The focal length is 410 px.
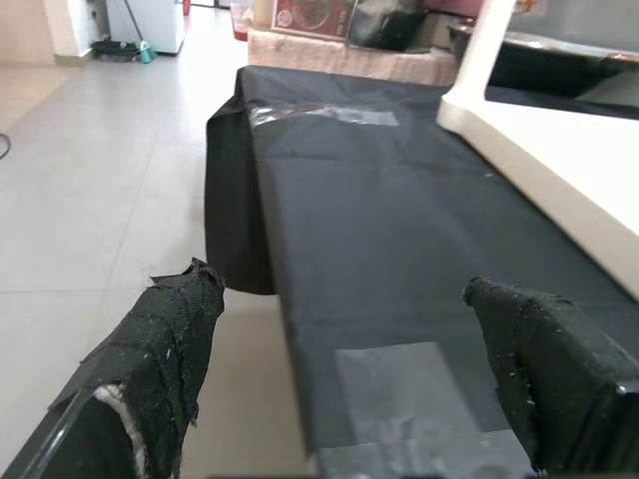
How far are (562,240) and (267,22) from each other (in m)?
0.891

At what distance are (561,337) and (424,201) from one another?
301mm

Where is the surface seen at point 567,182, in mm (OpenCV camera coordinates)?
(215, -55, 360)

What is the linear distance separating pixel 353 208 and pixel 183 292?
10.11 inches

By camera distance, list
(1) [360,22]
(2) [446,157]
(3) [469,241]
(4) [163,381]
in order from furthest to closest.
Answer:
(1) [360,22]
(2) [446,157]
(3) [469,241]
(4) [163,381]

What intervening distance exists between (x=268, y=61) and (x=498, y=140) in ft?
2.285

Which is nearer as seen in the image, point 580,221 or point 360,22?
point 580,221

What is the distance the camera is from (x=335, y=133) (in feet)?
1.493

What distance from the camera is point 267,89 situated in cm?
56.2

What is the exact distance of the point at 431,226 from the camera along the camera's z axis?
0.331 meters

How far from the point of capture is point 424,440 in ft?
0.589

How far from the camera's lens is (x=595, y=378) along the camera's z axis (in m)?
0.063

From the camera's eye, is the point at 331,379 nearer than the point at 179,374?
No

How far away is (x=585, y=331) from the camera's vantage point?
0.070 meters

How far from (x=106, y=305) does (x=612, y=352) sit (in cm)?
118.7

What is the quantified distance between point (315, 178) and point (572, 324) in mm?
306

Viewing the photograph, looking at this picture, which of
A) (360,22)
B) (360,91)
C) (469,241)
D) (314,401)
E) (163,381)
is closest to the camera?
(163,381)

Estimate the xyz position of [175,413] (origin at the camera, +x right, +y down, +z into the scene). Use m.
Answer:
(-0.028, 0.031, 0.075)

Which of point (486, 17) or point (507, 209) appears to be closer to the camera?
point (507, 209)

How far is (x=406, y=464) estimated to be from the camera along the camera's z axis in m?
0.169

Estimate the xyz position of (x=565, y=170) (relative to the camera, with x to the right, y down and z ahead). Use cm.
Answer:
(22.9, -7.1, 38.6)

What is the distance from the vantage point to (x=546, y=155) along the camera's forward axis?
42.3 cm

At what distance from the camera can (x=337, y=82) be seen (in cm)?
66.4
